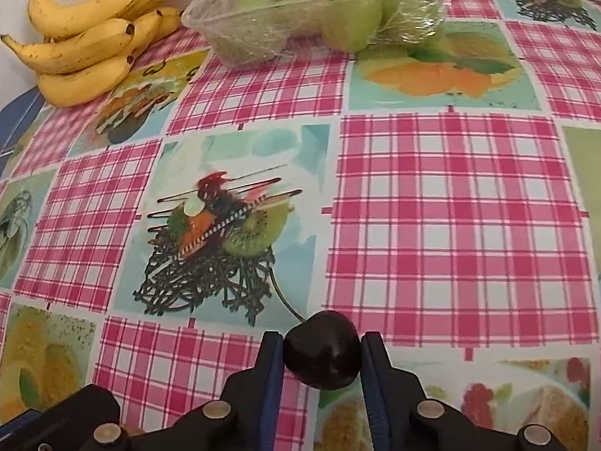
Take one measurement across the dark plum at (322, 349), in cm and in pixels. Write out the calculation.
Real size ~ 2.7 cm
Endpoints: (322, 311), (322, 390)
Size in pixels = 390 - 311 = 79 px
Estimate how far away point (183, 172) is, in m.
0.200
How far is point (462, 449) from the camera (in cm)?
6.2
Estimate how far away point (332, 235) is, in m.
0.160
